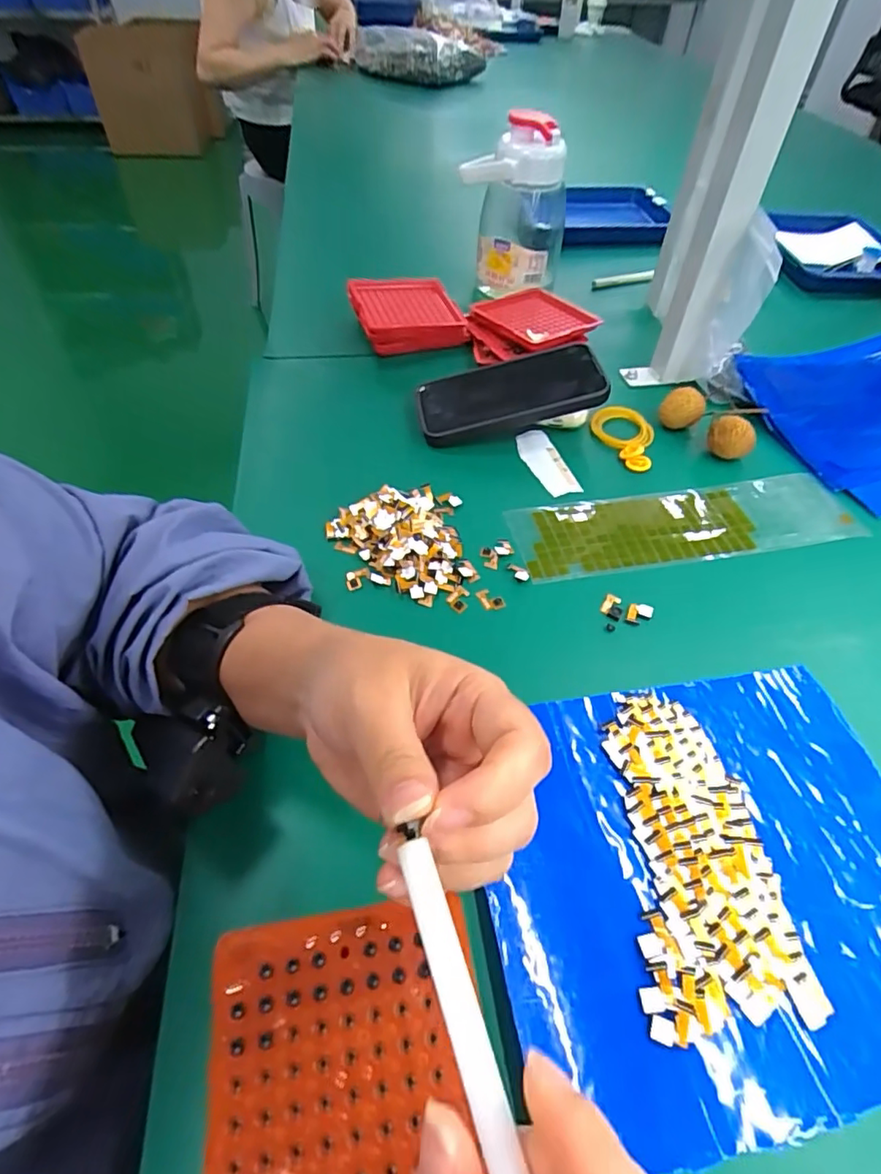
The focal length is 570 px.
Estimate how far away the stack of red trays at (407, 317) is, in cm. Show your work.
Edges: (356, 316), (465, 316)
Real span ~ 11.3 cm
Span in the image = 465 - 356 = 109 px
Depth = focal length * real span / span in the image = 570 * 11.3 / 109 = 59.1 cm
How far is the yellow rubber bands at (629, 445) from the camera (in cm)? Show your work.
Edges: (594, 413), (649, 469)
Real span ~ 6.9 cm
Span in the image = sqrt((649 - 594)**2 + (469 - 413)**2) = 78 px
Depth = focal length * real span / span in the image = 570 * 6.9 / 78 = 50.4 cm
